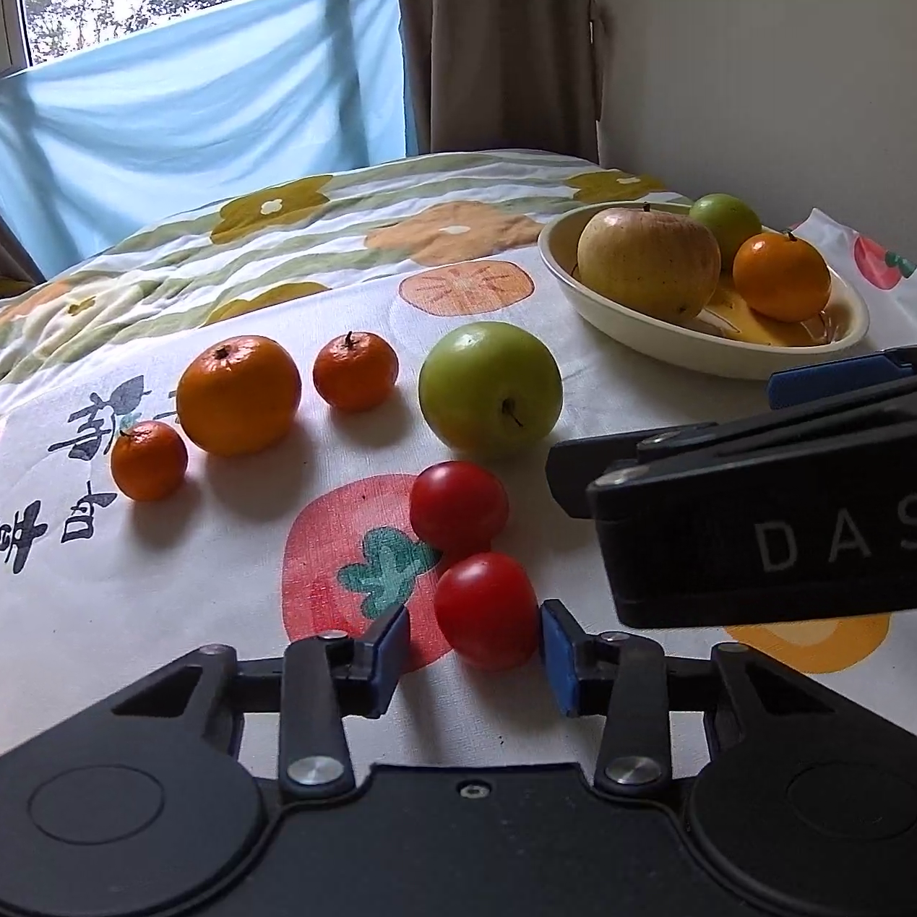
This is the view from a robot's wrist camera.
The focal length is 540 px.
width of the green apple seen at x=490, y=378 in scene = 0.054 m
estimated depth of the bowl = 0.219 m
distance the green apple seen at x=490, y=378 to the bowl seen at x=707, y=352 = 0.105 m
